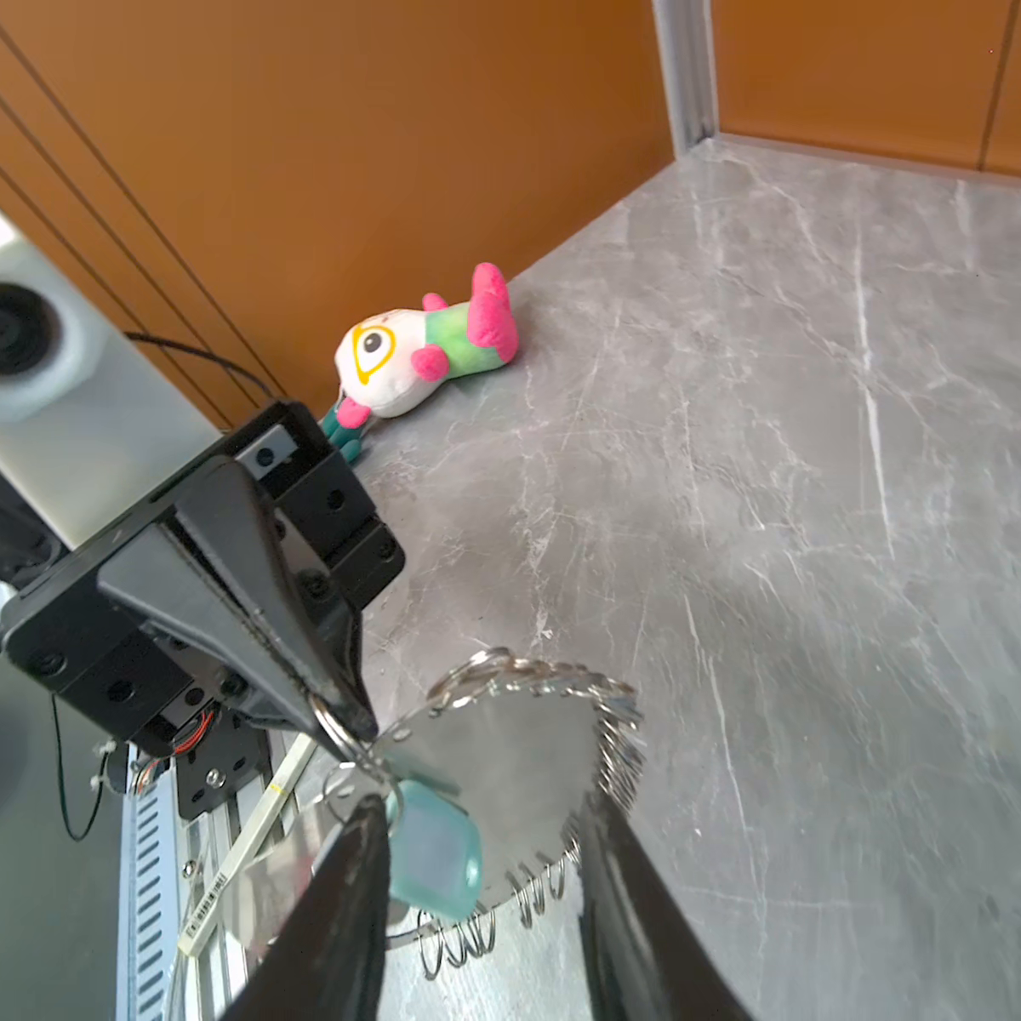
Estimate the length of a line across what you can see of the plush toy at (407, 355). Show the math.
Physical size ≈ 17.7 cm
Opposite edges: (342, 387), (510, 305)
Size in pixels = √((510 − 342)² + (387 − 305)²) = 187 px
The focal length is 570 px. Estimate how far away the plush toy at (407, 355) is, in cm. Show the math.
Distance from the camera = focal length × physical size ÷ size in pixels = 570 × 17.7 ÷ 187 = 54.0 cm
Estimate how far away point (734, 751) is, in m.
0.299
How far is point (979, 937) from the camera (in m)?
0.226
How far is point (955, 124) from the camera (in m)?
0.514
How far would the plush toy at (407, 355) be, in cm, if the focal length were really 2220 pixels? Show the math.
Distance from the camera = focal length × physical size ÷ size in pixels = 2220 × 17.7 ÷ 187 = 210.1 cm
